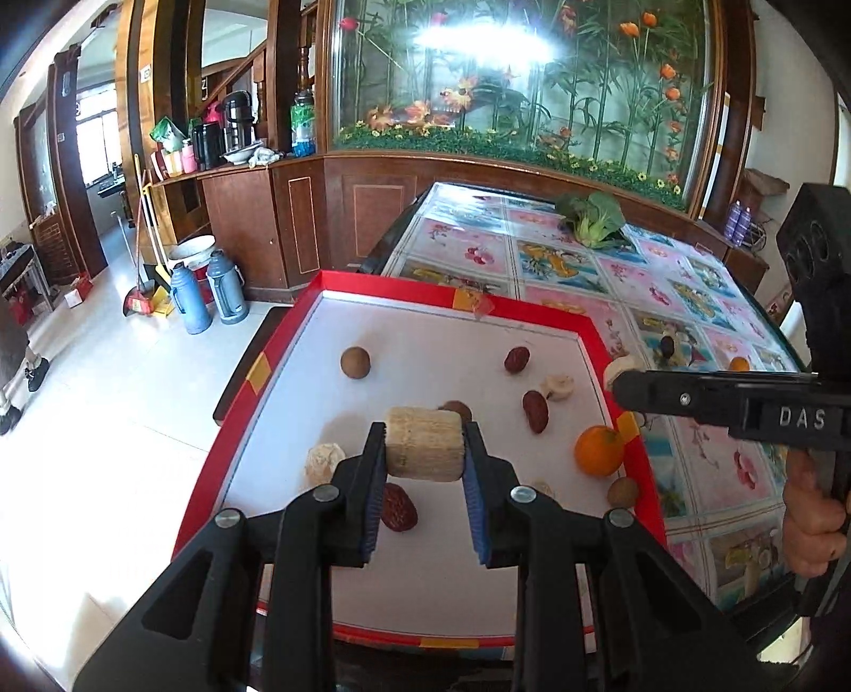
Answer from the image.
Approaching the beige cylindrical chunk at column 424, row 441 to sweep it apart from the orange at column 598, row 452: come at it from the left or right, in camera terms? Format: JSON
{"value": "right"}

From the viewpoint of someone looking back toward the camera, is the orange at column 598, row 452 left of the beige cylindrical chunk? Format: JSON
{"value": "yes"}

